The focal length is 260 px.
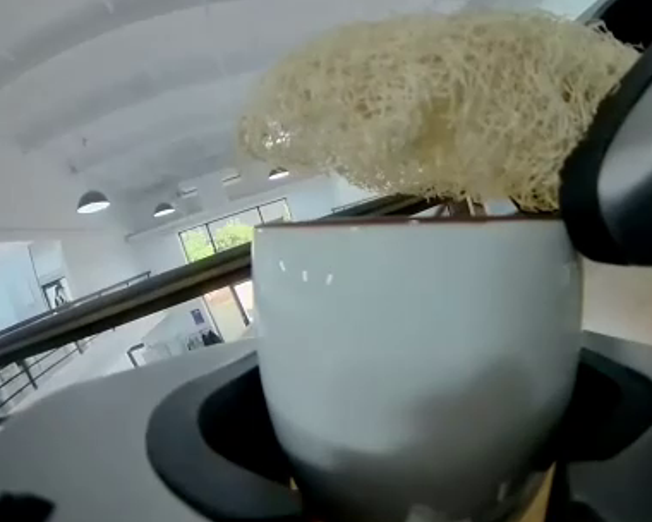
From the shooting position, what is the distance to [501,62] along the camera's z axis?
1.64 inches

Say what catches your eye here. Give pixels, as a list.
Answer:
- white cup [414, 325]

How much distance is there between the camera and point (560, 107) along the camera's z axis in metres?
0.04

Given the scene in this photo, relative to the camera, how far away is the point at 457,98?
0.164 feet

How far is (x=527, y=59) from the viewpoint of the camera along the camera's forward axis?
39 millimetres

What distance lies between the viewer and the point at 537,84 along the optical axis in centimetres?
4.0

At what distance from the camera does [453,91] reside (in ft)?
0.16
